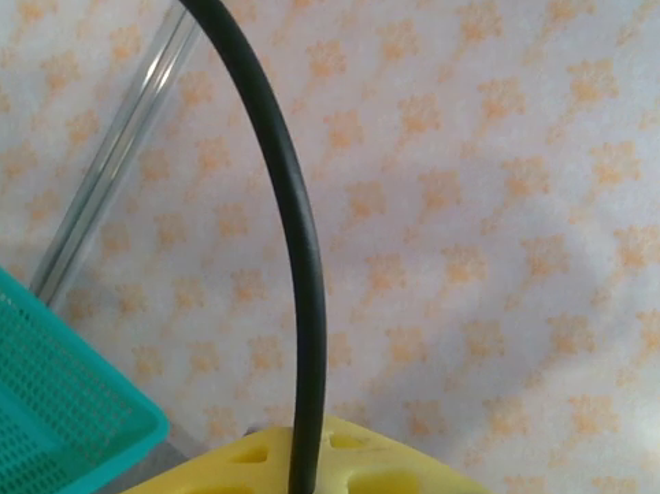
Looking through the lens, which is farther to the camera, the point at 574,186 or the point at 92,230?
the point at 92,230

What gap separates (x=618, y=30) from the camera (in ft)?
1.942

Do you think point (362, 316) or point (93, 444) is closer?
point (93, 444)

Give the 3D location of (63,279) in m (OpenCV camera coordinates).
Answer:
(-0.403, 0.050, 0.791)

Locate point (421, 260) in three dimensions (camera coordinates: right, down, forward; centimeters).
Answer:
(11.0, 1.7, 66.4)

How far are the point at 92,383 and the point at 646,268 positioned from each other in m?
0.619

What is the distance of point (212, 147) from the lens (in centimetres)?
72.8

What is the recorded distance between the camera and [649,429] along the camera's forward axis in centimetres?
61.0

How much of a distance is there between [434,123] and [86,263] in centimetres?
54.1

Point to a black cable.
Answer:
(304, 260)

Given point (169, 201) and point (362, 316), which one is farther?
point (169, 201)

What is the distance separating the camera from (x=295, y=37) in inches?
27.18

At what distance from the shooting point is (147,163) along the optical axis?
756 mm

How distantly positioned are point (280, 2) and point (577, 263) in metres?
0.485

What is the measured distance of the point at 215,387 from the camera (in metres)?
0.744

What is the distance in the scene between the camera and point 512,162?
630 mm

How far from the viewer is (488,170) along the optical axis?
638 millimetres

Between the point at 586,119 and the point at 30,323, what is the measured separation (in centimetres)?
66.7
